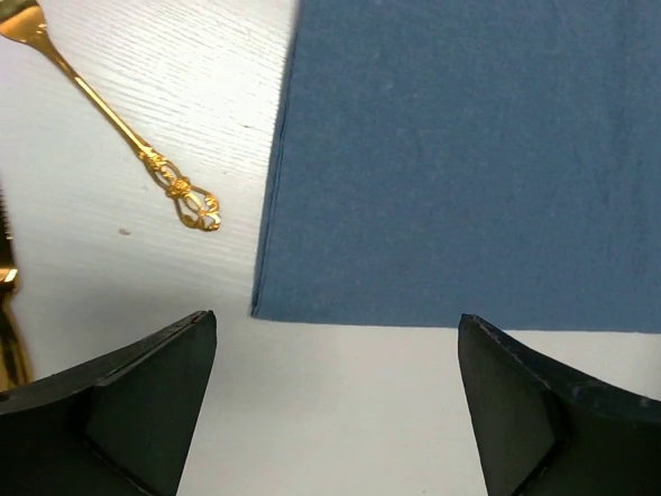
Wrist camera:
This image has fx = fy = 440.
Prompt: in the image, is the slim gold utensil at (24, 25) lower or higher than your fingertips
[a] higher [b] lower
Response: a

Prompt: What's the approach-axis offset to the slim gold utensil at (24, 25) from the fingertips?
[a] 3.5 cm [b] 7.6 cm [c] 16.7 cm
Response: c

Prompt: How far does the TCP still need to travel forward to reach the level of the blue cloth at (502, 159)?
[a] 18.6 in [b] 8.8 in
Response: b

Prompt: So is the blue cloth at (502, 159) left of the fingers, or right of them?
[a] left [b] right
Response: b

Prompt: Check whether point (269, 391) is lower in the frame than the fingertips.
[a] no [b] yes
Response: b

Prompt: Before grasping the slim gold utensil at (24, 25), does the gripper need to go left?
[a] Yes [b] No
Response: a

